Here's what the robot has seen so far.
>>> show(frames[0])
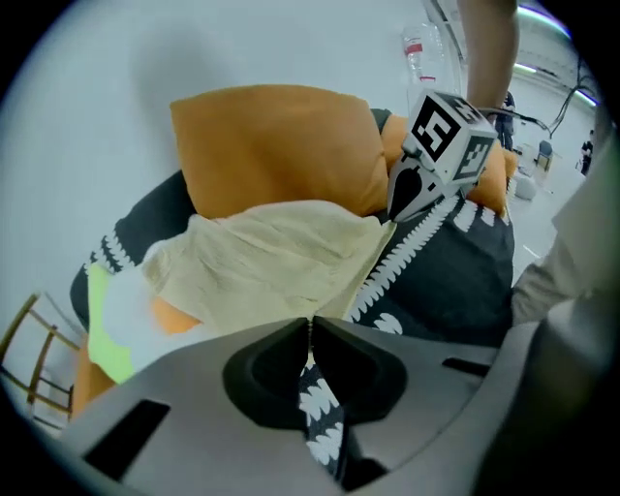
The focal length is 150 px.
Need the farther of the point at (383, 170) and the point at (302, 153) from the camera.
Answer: That would be the point at (383, 170).
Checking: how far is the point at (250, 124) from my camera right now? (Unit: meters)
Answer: Around 0.209 m.
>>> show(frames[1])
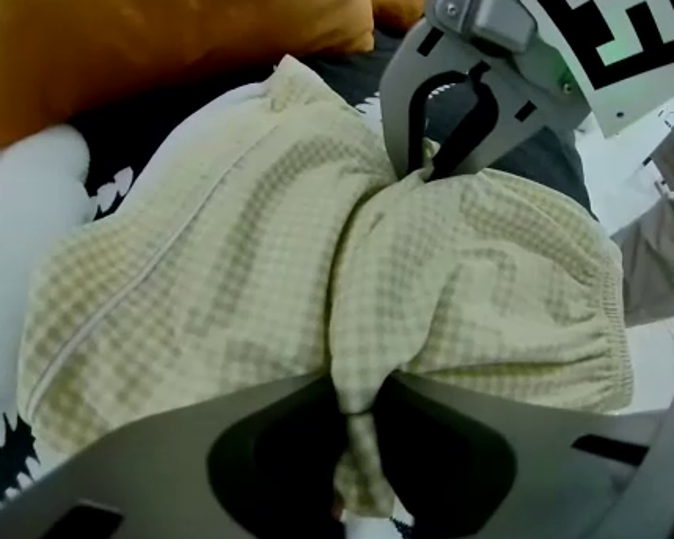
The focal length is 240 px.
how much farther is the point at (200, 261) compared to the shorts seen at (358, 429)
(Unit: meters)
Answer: 0.026 m more distance.
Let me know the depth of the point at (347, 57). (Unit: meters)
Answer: The depth is 0.268 m.
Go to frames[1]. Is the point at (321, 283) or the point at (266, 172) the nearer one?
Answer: I'd say the point at (321, 283).
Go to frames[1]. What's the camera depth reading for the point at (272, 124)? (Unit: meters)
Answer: Looks like 0.154 m.
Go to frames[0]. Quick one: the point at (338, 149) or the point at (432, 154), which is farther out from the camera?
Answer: Looks like the point at (338, 149).
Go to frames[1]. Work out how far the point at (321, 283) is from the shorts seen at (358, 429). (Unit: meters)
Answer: About 0.072 m apart.
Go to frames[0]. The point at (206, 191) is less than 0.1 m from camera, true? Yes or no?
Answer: No
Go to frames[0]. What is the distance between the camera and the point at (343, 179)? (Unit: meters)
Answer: It's about 0.310 m away.
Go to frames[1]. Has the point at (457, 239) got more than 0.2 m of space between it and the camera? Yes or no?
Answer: No
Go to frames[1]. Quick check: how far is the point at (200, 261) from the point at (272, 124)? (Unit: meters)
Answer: Close to 0.110 m.
